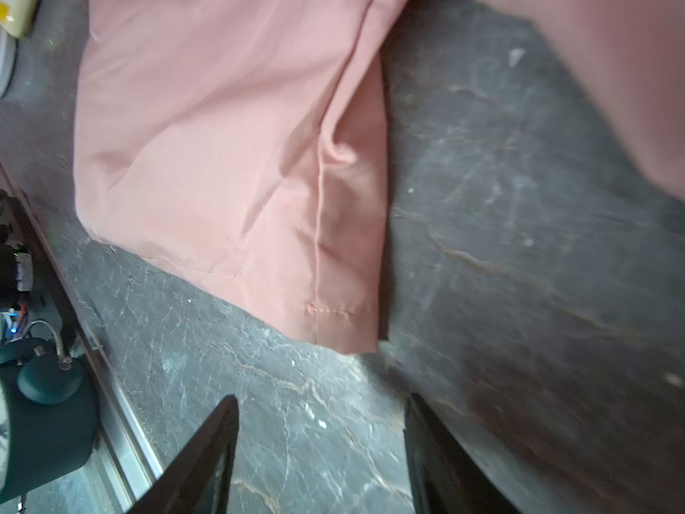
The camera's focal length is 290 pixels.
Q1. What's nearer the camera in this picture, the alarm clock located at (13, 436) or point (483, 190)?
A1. Point (483, 190).

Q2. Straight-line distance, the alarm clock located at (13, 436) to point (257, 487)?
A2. Around 0.166 metres.

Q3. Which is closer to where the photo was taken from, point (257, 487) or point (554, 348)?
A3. Point (554, 348).

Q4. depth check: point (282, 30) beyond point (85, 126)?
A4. No.

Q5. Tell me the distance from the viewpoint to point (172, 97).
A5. Around 0.148 metres.

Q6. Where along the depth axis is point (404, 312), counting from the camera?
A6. Around 0.129 metres.

